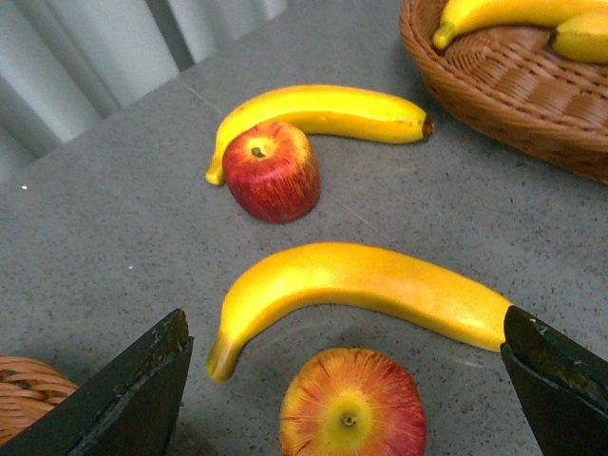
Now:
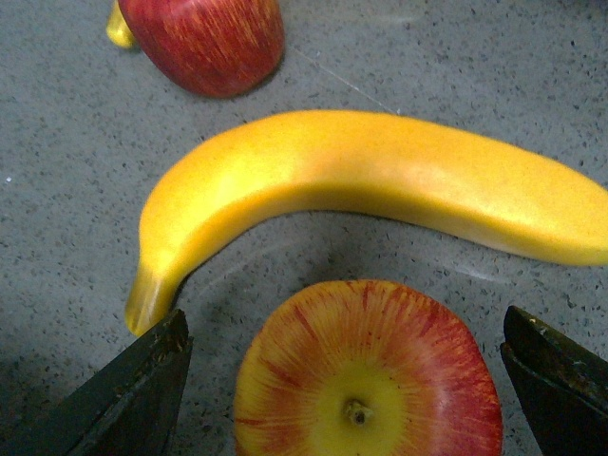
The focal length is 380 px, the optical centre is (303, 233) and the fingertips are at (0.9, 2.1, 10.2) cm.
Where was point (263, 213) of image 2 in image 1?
[300, 303]
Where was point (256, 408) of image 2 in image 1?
[295, 411]
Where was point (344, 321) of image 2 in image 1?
[343, 368]
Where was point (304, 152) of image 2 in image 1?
[328, 268]
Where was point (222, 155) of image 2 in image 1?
[278, 266]
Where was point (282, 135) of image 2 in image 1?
[315, 257]
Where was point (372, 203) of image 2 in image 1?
[370, 302]
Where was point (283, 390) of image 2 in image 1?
[310, 402]
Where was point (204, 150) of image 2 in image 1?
[267, 262]
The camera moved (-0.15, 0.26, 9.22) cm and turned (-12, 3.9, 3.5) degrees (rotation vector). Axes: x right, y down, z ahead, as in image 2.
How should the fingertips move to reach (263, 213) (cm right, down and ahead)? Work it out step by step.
Match in image 1: (300, 303)
Lens distortion: small
Corrected for the turn = (300, 303) rotated by (12, -3.9, -3.5) degrees = (276, 224)
Parallax in x = 276 - 263 = 13 px
Pixels from centre = 276 - 303 = -27 px
Depth = (focal length * move right - pixels from centre * move ahead) / parallax = (380 * (-0.15) - (-27) * 9.22) / 13 = (-57 - (-248.94)) / 13 = 191.94 / 13 = 14.8 cm
Right of the camera = (x - centre x) * depth / focal length = (263 - 303) * 14.8 / 380 = -1.6 cm
Down from the camera = (y - centre y) * depth / focal length = (213 - 233) * 14.8 / 380 = -0.8 cm
Offset = (right, down, depth) - fingertips = (-1.6, -0.8, 14.8) - (0.9, 2.1, 10.2) = (-2.5, -2.9, 4.6) cm
Would closing now pinch that exact spot? no
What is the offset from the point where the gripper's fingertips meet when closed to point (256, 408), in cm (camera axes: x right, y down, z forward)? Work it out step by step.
Match in image 1: (295, 411)
Lens distortion: small
Corrected for the turn = (295, 411) rotated by (12, -3.9, -3.5) degrees = (278, 323)
Parallax in y = 323 - 408 = -85 px
Pixels from centre = 323 - 233 = 90 px
Depth = (focal length * move down - pixels from centre * move ahead) / parallax = (380 * 0.26 - 90 * 9.22) / (-85) = (98.8 - 829.8) / (-85) = -731 / (-85) = 8.6 cm
Right of the camera = (x - centre x) * depth / focal length = (256 - 303) * 8.6 / 380 = -1.1 cm
Down from the camera = (y - centre y) * depth / focal length = (408 - 233) * 8.6 / 380 = 4.0 cm
Offset = (right, down, depth) - fingertips = (-1.1, 4.0, 8.6) - (0.9, 2.1, 10.2) = (-2.0, 1.9, -1.6) cm
Would closing now pinch that exact spot? yes
